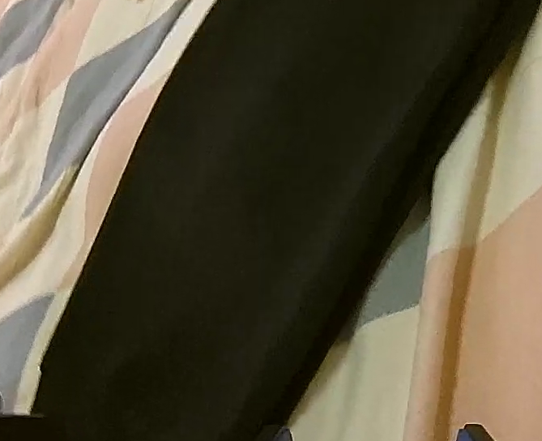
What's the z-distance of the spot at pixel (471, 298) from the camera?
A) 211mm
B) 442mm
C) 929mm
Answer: A)
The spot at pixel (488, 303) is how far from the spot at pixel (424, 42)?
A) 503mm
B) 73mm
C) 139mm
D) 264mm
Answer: C)
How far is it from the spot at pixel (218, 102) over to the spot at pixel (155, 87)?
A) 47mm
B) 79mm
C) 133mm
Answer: B)
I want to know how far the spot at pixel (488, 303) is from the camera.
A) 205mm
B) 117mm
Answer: A)
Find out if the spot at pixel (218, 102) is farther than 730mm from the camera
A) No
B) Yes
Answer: A)
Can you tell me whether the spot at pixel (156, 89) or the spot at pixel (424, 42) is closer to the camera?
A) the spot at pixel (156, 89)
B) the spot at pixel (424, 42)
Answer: B)
